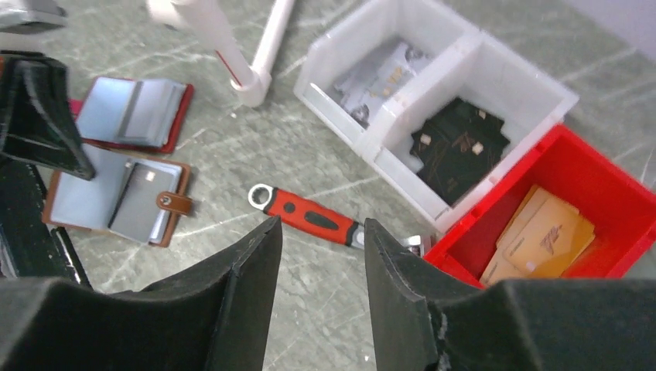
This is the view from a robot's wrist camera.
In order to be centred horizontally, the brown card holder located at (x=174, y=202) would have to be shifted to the right.
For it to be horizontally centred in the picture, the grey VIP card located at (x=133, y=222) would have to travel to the right.
